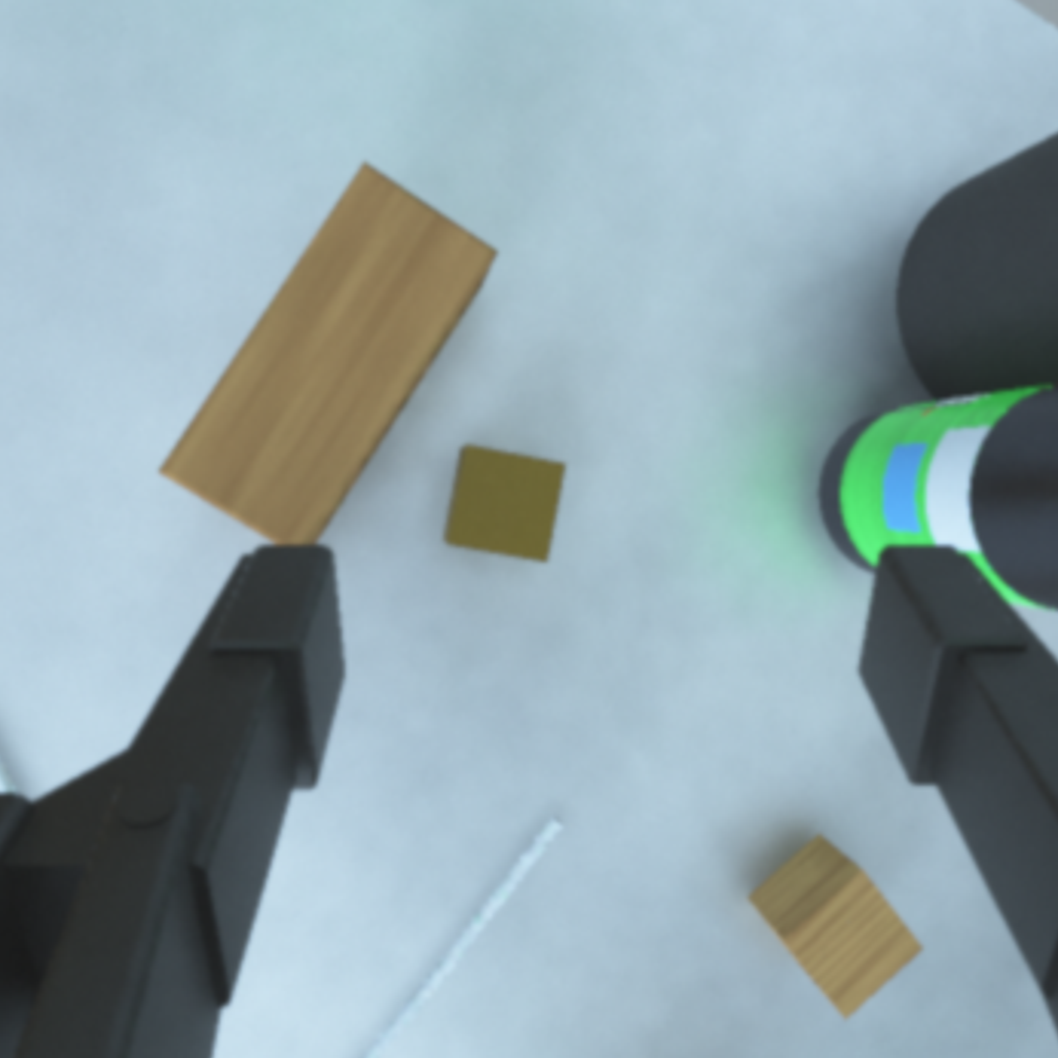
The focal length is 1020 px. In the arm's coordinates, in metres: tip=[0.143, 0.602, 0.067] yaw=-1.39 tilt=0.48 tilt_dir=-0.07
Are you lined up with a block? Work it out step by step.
Block: at (503, 503)
Spot straight below the gripper: (504, 550)
Error right in the image ≈ 0.000 m
Error up in the image ≈ 0.011 m
Image right, in the arm's axes = (cos(yaw), sin(yaw)) = (cos(-1.39), sin(-1.39)) = (0.180, -0.984)
Image up, in the arm's axes = (-sin(yaw), cos(yaw)) = (0.984, 0.180)
Move = error right × image right + error up × image up = 0.000 × (0.180, -0.984) + 0.011 × (0.984, 0.180) = (0.011, 0.002) m
New position = tip + move = (0.143, 0.602) + (0.011, 0.002) = (0.154, 0.604) m
Distance to move = √(0.011² + 0.002²) = 0.011 m
Lined up (within 0.02 m)? 0.011 < 0.02, so yes
